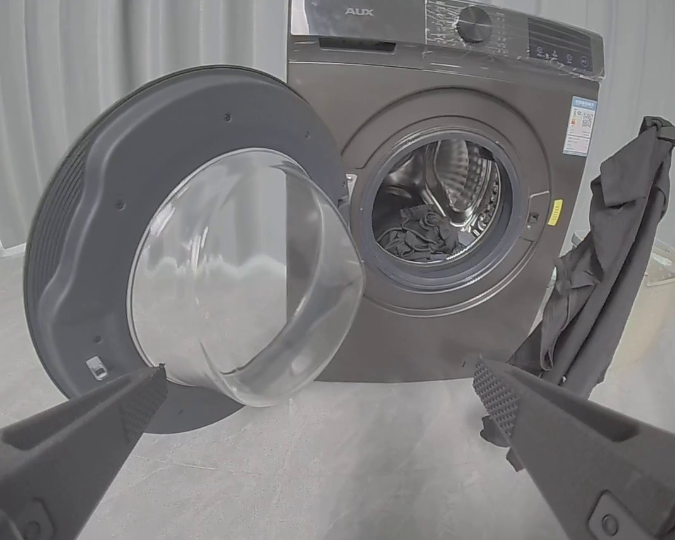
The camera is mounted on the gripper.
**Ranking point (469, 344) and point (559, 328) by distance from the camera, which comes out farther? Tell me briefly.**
It's point (469, 344).

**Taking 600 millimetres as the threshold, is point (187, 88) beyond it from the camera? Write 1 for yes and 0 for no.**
0

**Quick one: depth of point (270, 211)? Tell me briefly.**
About 402 millimetres from the camera.

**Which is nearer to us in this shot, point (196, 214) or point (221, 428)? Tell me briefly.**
point (196, 214)

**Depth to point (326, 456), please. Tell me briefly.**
Around 666 millimetres.

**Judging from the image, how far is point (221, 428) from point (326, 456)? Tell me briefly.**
I'd say 238 millimetres.

